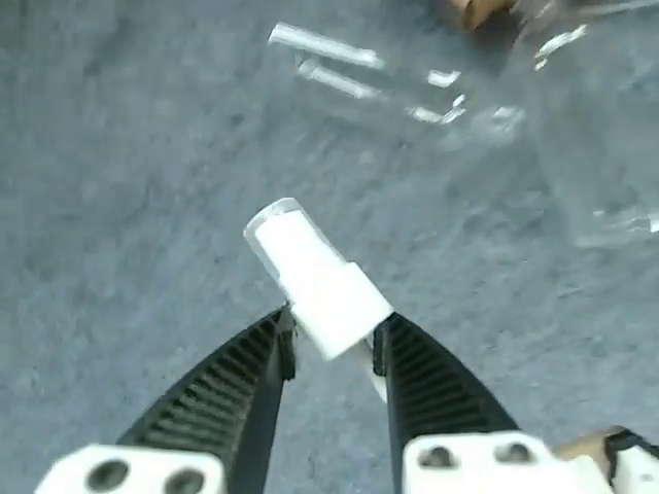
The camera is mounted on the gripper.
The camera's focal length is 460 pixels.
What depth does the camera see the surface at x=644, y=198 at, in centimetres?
20.8 cm
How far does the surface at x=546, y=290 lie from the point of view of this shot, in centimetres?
22.5 cm
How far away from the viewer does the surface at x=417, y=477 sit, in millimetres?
71 mm
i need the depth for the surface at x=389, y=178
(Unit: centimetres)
23.3 cm
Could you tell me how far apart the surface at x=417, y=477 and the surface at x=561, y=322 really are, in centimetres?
18.3 cm
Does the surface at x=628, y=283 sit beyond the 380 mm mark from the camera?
No
